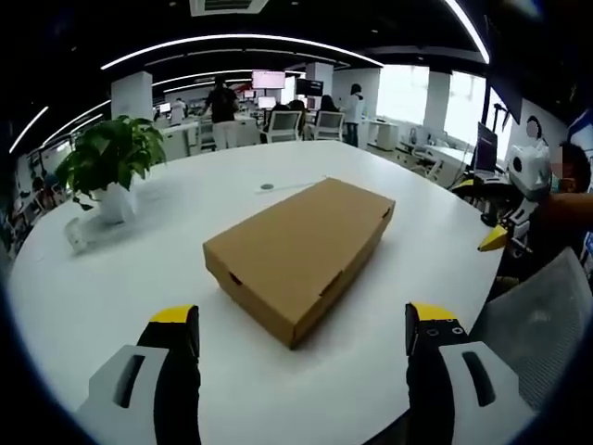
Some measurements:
**Range to pixel <428, 227>?**
Around 43.5 centimetres

**Between pixel <271, 246> and the white round tabletop at <185, 213>, what's the distance?**
Around 33.9 centimetres

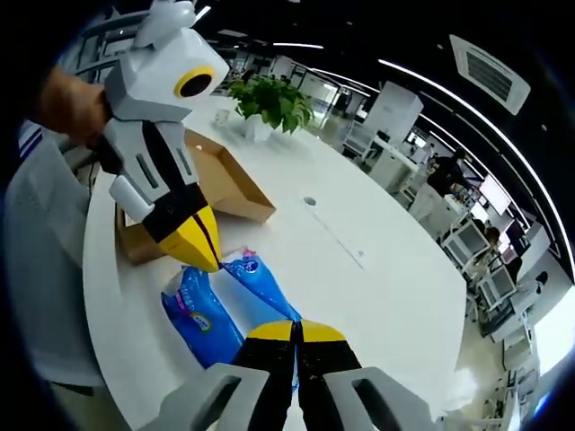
**Range to the potted plant at <269, 103>?**
Around 60.6 centimetres

**Between the potted plant at <269, 103> and the open box at <229, 184>, what's the distance?**
Around 41.9 centimetres

